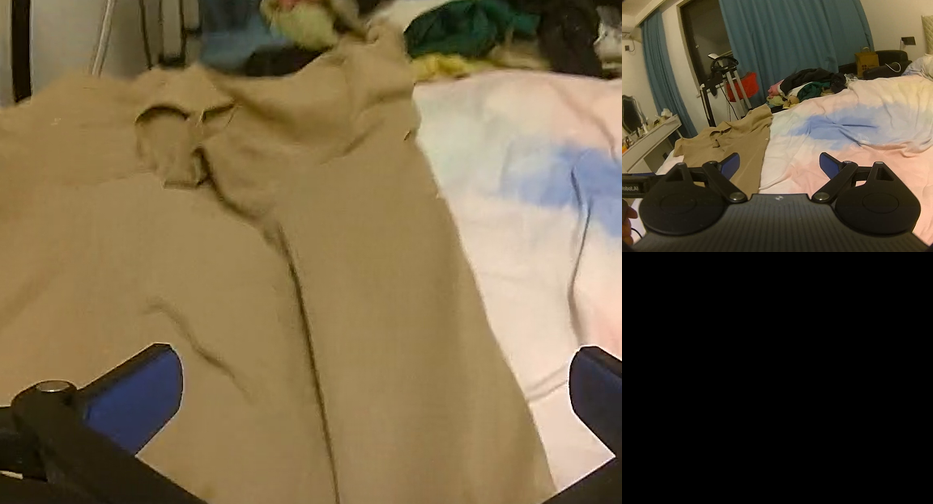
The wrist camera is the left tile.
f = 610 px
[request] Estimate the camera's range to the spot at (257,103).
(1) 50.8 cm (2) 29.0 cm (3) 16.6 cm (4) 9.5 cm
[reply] (1) 50.8 cm
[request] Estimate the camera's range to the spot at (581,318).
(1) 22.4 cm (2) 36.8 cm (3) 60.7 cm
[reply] (2) 36.8 cm
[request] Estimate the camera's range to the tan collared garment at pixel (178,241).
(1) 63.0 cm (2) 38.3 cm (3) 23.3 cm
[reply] (2) 38.3 cm
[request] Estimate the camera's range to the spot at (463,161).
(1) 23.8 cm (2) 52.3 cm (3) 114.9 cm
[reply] (2) 52.3 cm
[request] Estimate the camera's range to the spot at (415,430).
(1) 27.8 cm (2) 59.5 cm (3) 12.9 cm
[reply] (1) 27.8 cm
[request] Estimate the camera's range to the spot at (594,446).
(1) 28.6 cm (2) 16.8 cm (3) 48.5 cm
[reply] (1) 28.6 cm
